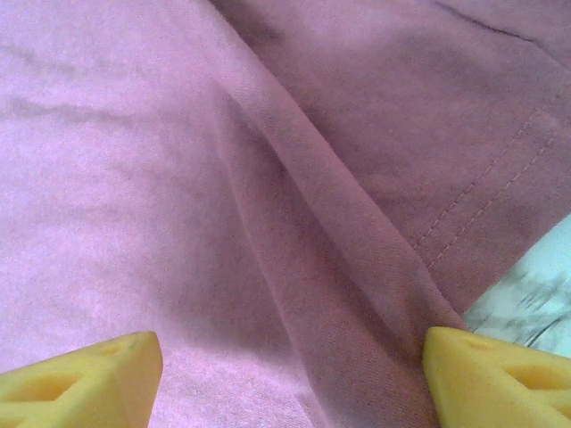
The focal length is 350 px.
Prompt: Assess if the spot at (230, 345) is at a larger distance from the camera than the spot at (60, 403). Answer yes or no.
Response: Yes.

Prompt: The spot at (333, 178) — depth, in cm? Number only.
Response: 9.8

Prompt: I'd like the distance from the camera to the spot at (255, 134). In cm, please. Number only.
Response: 10.8

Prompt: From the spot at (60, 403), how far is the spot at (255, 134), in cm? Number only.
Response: 8.0

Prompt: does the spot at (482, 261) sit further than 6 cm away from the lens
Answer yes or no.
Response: Yes.

